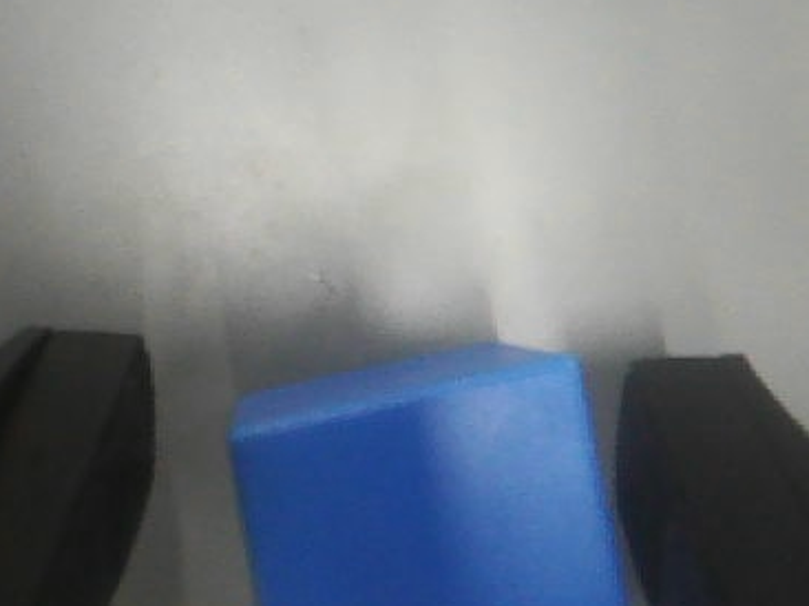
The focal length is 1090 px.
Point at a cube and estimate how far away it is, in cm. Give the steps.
Position in the image: (434, 545)
Edges: (255, 588), (612, 527)
Size in the image = sqrt((612 - 255)^2 + (588 - 527)^2) = 362 px
Actual size: about 3.5 cm
Distance from the camera = focal length * actual size / size in the image = 1090 * 3.5 / 362 = 10.5 cm
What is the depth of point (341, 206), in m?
0.133
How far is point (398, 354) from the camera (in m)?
0.133
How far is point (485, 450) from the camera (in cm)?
10.7
